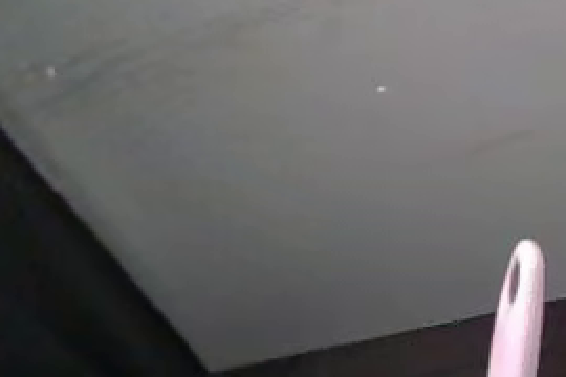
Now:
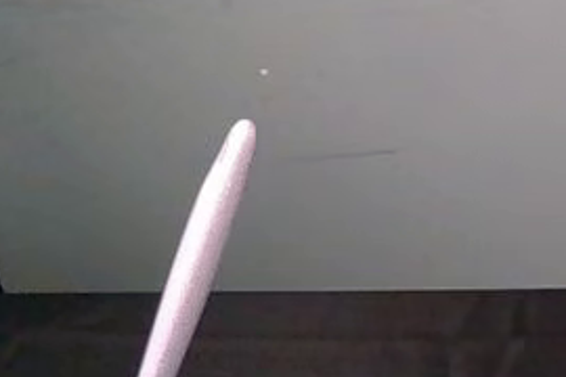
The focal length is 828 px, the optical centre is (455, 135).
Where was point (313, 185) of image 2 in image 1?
[455, 184]
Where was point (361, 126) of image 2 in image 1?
[489, 117]
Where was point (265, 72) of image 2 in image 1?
[382, 89]
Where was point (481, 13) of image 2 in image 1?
out of view
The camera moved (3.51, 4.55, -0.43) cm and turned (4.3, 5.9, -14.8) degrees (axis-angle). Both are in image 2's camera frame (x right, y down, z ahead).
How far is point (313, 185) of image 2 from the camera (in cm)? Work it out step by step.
Match in image 1: (455, 184)
Lens distortion: small
Corrected for the turn = (455, 184) rotated by (-4.3, -5.9, 14.8) degrees = (349, 234)
Parallax in y = 234 - 185 = 49 px
Pixels from centre = 234 - 135 = 99 px
Depth = (focal length * move down - pixels from centre * move ahead) / parallax = (828 * 4.55 - 99 * (-0.43)) / 49 = (3767.4 - (-42.57)) / 49 = 3809.97 / 49 = 77.8 cm
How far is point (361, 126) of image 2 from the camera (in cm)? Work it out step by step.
Match in image 1: (489, 117)
Lens distortion: small
Corrected for the turn = (489, 117) rotated by (-4.3, -5.9, 14.8) degrees = (400, 177)
Parallax in y = 177 - 126 = 51 px
Pixels from centre = 177 - 135 = 42 px
Depth = (focal length * move down - pixels from centre * move ahead) / parallax = (828 * 4.55 - 42 * (-0.43)) / 51 = (3767.4 - (-18.06)) / 51 = 3785.46 / 51 = 74.2 cm
